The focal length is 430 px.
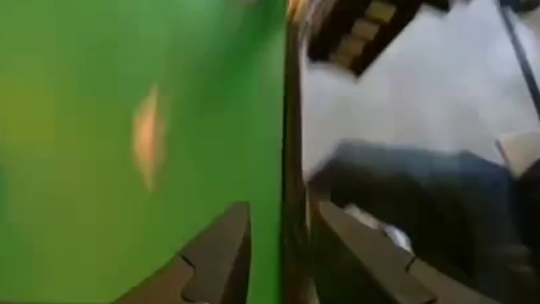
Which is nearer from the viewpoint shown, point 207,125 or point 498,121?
point 207,125

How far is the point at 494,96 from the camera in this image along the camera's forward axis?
2.21 meters

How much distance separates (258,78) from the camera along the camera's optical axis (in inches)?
21.24

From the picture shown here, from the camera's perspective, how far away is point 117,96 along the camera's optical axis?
1.471 ft

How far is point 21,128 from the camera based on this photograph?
0.39 m

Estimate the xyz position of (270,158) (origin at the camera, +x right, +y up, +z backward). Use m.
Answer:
(-0.001, -0.007, -0.488)

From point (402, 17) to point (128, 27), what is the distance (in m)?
0.45

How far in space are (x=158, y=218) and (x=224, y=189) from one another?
77 mm

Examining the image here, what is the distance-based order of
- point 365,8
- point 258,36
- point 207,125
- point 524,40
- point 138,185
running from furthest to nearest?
point 524,40 > point 365,8 > point 258,36 > point 207,125 > point 138,185

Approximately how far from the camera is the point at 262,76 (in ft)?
1.79

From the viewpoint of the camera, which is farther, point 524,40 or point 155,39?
point 524,40

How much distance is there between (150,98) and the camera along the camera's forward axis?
18.21 inches

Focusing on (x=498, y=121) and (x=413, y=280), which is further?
(x=498, y=121)

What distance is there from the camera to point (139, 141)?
0.43 meters

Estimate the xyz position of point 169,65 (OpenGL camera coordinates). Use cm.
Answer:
(-11.9, 10.2, -49.6)

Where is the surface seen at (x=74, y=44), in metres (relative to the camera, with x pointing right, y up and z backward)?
(-0.218, 0.120, -0.459)

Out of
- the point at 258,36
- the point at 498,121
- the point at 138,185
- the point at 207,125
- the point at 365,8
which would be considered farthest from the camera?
the point at 498,121

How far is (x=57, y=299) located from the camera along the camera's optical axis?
0.33 metres

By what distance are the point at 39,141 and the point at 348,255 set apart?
1.280 ft

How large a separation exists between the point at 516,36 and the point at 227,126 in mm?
2654

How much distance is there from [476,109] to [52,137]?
2.08m

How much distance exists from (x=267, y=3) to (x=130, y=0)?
0.20 metres

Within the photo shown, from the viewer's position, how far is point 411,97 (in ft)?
6.42
